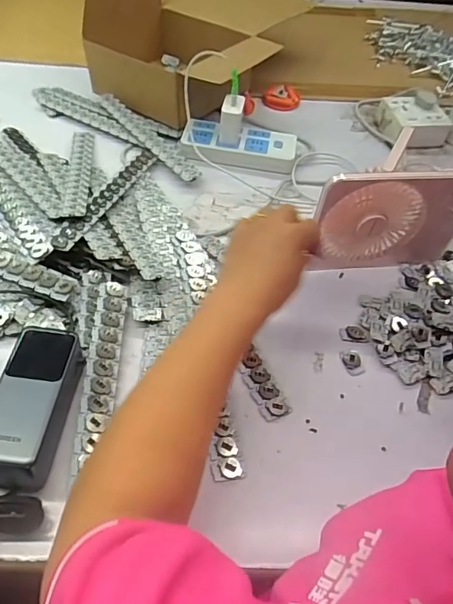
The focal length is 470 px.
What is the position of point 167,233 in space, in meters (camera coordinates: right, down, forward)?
(-0.071, -0.084, 0.568)

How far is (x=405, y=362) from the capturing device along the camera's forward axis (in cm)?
49.4

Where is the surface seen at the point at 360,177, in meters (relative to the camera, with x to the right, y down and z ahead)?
(0.136, -0.127, 0.484)

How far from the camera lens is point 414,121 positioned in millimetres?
721

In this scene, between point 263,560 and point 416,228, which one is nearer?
point 263,560

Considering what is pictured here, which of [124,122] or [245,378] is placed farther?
[124,122]

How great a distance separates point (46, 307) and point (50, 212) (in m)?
0.12

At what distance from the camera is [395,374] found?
19.25 inches

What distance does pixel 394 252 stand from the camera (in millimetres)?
581

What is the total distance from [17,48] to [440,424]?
4.043 ft

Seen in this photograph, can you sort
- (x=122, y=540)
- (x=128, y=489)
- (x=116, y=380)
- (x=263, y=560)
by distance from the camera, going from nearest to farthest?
1. (x=122, y=540)
2. (x=128, y=489)
3. (x=263, y=560)
4. (x=116, y=380)

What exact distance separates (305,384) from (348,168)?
380 mm

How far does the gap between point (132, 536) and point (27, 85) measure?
0.82 meters

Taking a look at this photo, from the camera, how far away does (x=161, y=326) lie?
49.4 centimetres

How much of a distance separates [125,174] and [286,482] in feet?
1.38

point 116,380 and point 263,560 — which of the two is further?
point 116,380

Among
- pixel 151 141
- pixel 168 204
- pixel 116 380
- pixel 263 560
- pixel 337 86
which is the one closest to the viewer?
pixel 263 560

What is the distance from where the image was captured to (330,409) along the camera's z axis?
1.519 ft

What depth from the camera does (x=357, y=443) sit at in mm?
448

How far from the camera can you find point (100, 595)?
0.21 meters

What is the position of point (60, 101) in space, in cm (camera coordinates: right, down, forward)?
(-26.6, -32.1, 73.7)

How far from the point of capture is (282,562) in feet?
1.21

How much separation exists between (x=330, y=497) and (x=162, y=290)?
0.26 metres
